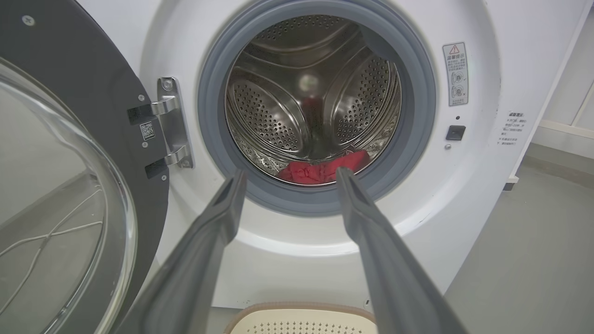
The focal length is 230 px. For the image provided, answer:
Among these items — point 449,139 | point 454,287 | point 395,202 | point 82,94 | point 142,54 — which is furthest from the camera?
point 454,287

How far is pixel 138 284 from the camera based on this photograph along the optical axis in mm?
297

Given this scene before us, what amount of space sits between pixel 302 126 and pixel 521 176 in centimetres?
123.6

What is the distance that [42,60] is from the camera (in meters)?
0.18

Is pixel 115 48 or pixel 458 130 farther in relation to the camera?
pixel 458 130

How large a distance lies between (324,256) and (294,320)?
146 millimetres

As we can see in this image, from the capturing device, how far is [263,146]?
764 mm

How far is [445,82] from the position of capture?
0.968 feet

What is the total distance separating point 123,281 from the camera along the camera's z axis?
20.6 centimetres

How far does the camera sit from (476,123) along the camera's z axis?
0.31 m

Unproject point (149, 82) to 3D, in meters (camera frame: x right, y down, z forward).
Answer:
(-0.200, -0.106, 0.310)

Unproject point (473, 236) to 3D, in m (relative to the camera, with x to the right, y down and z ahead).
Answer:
(0.312, 0.136, 0.390)

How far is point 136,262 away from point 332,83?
1.991 ft

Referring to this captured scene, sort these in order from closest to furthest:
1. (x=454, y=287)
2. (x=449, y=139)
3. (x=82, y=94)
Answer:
(x=82, y=94) → (x=449, y=139) → (x=454, y=287)

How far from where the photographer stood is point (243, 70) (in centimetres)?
65.9

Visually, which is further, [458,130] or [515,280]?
[515,280]

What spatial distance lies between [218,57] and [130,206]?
0.21m

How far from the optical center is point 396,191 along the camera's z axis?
38.0 centimetres

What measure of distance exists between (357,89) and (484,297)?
2.211ft

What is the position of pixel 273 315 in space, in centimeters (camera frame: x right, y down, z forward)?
(-4.2, 30.0, 43.3)

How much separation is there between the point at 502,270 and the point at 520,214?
382 mm

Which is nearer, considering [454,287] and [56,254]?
[56,254]

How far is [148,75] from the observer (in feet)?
1.00
